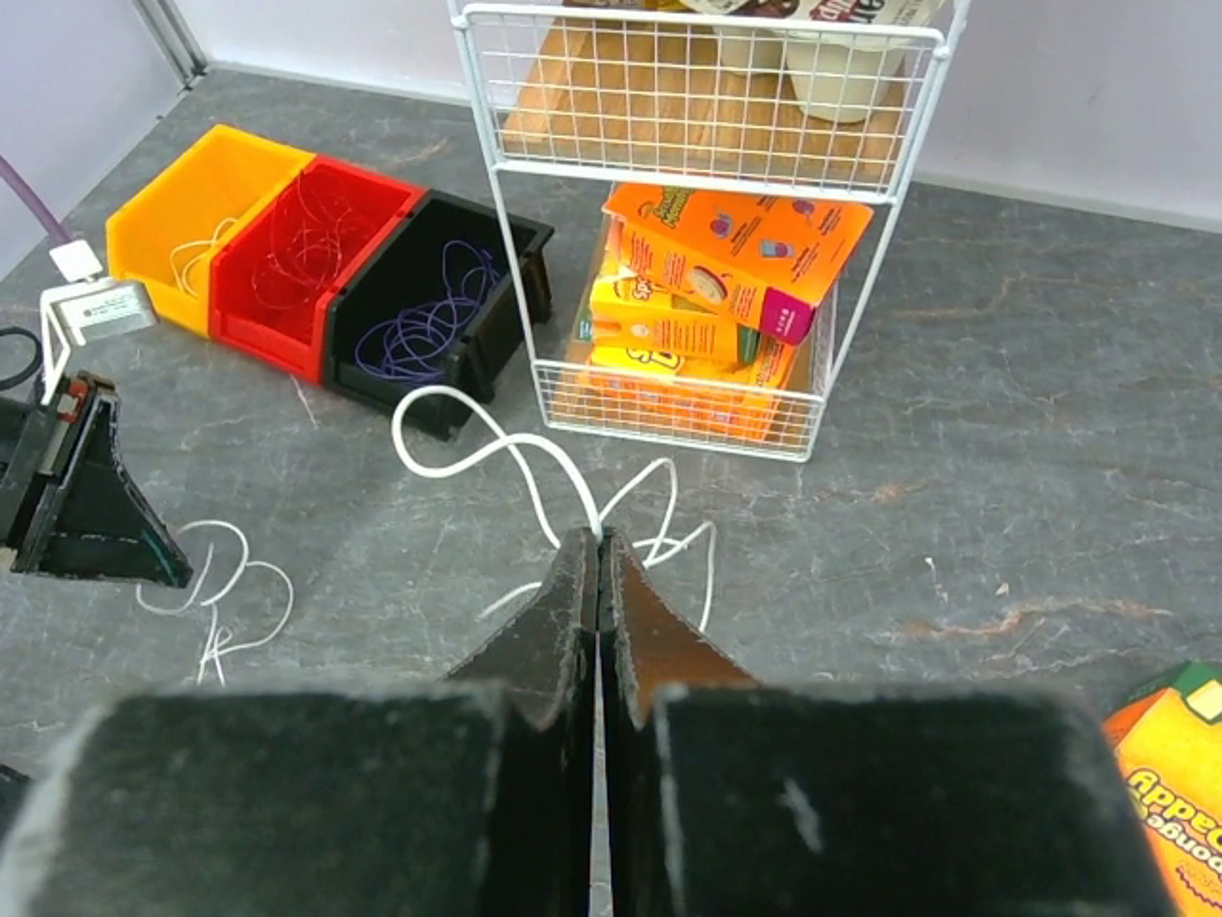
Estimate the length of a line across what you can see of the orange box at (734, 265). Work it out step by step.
Actual size ≈ 13.9 cm
Opposite edges: (618, 254), (837, 275)
Size in pixels = sqrt((837 - 618)^2 + (275 - 254)^2) = 220 px
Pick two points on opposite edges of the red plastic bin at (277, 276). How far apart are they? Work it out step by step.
Actual size ≈ 18.1 cm
Opposite edges: (249, 353), (352, 166)
Size in pixels = sqrt((352 - 249)^2 + (353 - 166)^2) = 213 px
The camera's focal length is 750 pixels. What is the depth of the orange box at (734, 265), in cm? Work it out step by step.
Depth = focal length * actual size / size in pixels = 750 * 13.9 / 220 = 47.4 cm
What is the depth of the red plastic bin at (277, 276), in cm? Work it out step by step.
Depth = focal length * actual size / size in pixels = 750 * 18.1 / 213 = 63.7 cm
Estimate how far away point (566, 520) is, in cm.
53.6
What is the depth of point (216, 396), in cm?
61.7
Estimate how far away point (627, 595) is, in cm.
10.8
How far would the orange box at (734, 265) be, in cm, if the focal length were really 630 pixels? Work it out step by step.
Depth = focal length * actual size / size in pixels = 630 * 13.9 / 220 = 39.8 cm
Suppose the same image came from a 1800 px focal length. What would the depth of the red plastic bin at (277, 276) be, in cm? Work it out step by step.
Depth = focal length * actual size / size in pixels = 1800 * 18.1 / 213 = 153.0 cm
